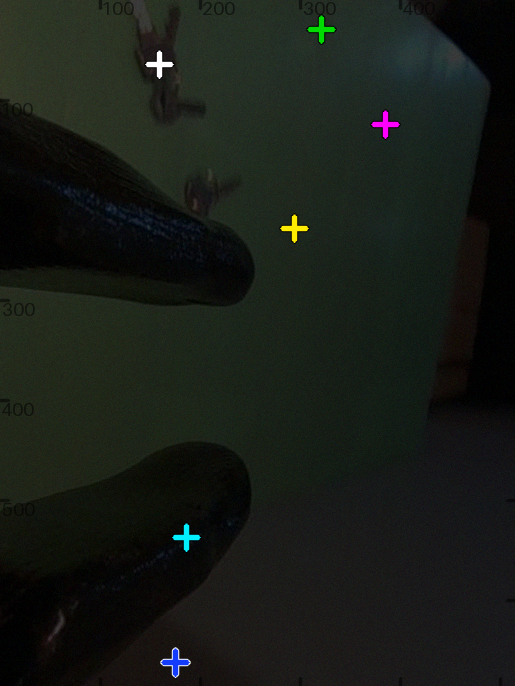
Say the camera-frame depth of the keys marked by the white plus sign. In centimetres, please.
32.4 cm
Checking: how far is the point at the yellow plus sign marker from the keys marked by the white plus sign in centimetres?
16.5 cm
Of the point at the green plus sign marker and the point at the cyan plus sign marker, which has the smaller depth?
The point at the cyan plus sign marker
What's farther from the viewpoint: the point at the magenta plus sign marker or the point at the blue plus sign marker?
The point at the magenta plus sign marker
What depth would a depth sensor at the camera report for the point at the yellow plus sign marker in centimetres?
44.8 cm
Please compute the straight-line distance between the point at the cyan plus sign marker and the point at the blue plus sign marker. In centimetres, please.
23.7 cm
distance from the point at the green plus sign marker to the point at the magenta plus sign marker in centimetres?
11.6 cm
